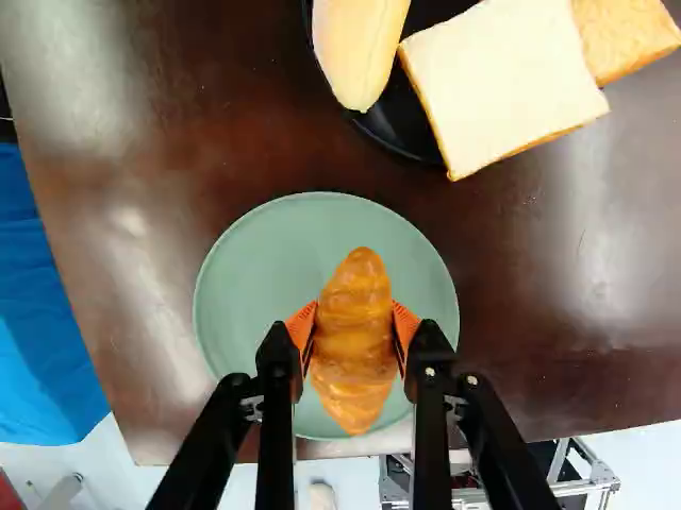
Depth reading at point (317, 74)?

about 21.2cm

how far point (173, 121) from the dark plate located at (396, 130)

about 20.0cm

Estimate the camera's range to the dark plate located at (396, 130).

about 21.3cm

